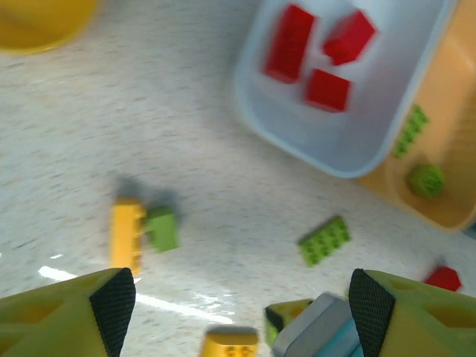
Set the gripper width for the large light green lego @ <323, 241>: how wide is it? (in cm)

approx. 3.3 centimetres

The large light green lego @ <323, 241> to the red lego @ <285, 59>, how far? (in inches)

approx. 7.8 inches

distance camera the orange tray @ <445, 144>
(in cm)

approx. 38.2 centimetres

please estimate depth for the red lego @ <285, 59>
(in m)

approx. 0.265 metres

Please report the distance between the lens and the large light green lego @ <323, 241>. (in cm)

approx. 32.6 centimetres

